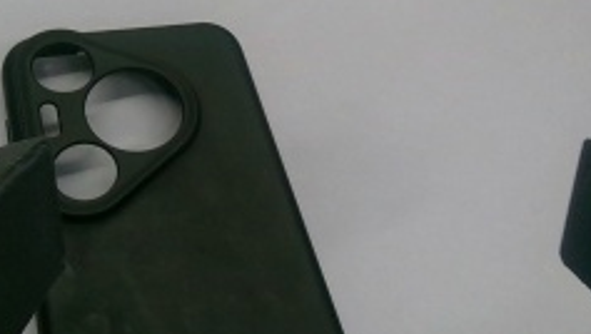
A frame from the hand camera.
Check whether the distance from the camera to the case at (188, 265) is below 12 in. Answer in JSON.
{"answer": true}
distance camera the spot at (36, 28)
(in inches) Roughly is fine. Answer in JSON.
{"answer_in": 7}
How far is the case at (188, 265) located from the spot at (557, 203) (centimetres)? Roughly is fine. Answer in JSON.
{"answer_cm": 14}
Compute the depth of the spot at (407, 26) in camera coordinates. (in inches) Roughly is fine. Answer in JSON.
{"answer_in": 9}
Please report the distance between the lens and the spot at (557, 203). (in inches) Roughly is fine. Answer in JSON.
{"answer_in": 8}
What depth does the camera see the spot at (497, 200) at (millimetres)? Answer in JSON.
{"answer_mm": 202}
